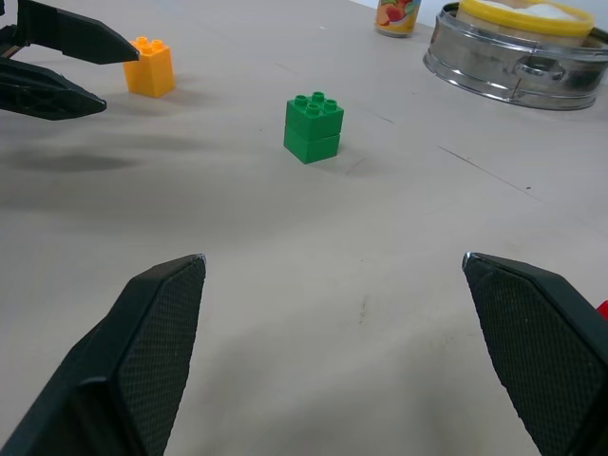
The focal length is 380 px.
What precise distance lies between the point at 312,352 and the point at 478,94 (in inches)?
14.64

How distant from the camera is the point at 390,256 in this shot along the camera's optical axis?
0.198 m

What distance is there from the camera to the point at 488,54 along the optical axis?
14.96 inches

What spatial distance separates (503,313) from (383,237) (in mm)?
129

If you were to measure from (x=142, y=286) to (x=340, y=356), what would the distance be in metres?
0.098

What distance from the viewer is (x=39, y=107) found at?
210mm

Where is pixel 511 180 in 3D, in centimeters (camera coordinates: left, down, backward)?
(-15.5, -3.4, -27.2)

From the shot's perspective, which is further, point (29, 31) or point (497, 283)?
point (29, 31)

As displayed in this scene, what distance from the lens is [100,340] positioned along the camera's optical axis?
0.198 ft

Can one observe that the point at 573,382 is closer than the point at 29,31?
Yes

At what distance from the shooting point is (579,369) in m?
0.061

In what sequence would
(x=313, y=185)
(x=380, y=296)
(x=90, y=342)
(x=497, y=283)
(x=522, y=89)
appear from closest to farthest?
(x=90, y=342) < (x=497, y=283) < (x=380, y=296) < (x=313, y=185) < (x=522, y=89)

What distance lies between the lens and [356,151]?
0.930 feet

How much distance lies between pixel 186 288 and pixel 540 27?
1.467ft

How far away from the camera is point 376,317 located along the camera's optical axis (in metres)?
0.166

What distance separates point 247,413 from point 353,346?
51 mm

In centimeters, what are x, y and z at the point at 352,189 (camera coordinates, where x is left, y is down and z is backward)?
(-3.6, -2.5, -24.8)

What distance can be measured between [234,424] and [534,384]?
89 mm

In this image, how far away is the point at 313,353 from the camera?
148mm

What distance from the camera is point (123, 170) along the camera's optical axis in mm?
239

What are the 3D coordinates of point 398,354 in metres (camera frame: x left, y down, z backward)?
(-0.040, 0.051, -0.151)

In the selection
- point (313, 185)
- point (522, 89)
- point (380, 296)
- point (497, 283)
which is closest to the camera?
point (497, 283)

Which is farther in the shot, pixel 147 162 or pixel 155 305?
pixel 147 162
